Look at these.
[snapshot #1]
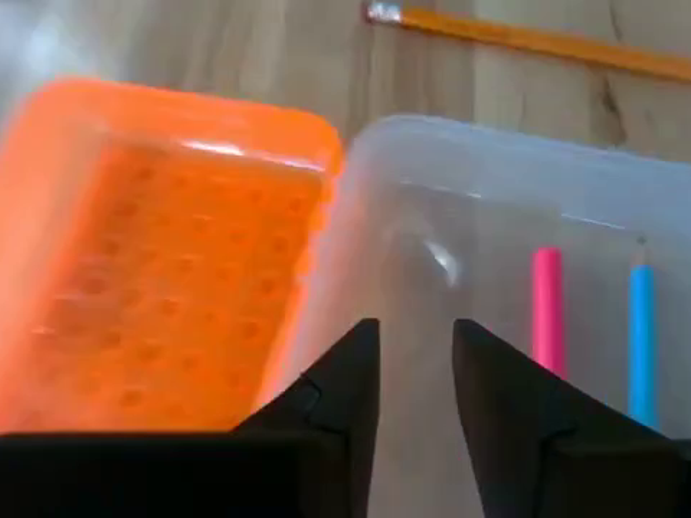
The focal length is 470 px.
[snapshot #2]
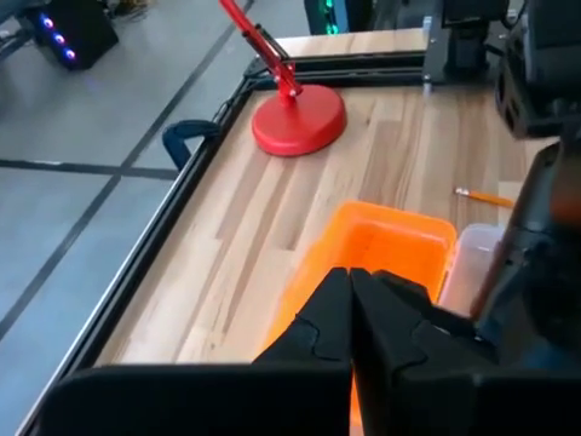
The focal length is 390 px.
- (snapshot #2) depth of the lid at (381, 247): 43.4 cm.
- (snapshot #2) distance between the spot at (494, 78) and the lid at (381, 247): 32.8 cm.
